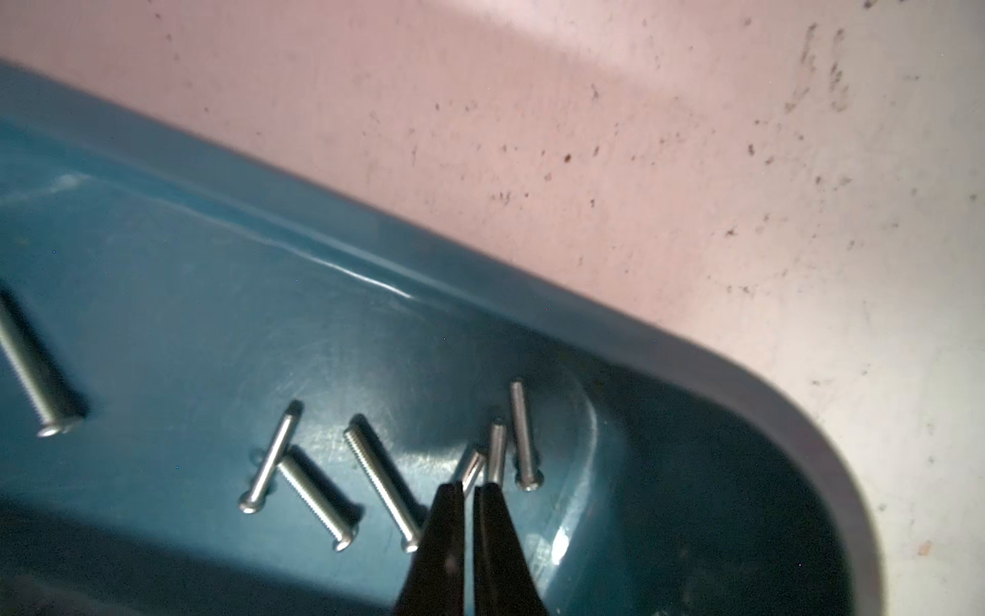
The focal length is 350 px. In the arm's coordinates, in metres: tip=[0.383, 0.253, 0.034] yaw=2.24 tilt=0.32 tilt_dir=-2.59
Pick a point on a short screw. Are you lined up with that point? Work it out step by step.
Short screw: at (473, 464)
Where the gripper would land: (480, 463)
Gap right in the picture: about -0.002 m
Gap up in the picture: about -0.001 m
Picture right, in the arm's axes = (cos(yaw), sin(yaw)) = (cos(2.24), sin(2.24)) = (-0.620, 0.784)
Picture up, in the arm's axes = (-sin(yaw), cos(yaw)) = (-0.784, -0.620)
Move = gap right * picture right + gap up * picture up = -0.002 * (-0.620, 0.784) + (-0.001) * (-0.784, -0.620) = (0.002, -0.001) m
Goal = tip + move = (0.383, 0.253) + (0.002, -0.001) = (0.385, 0.252) m
Distance to move = sqrt(0.002^2 + (-0.001)^2) = 0.002 m
Lined up (within 0.02 m)? 0.002 < 0.02, so yes
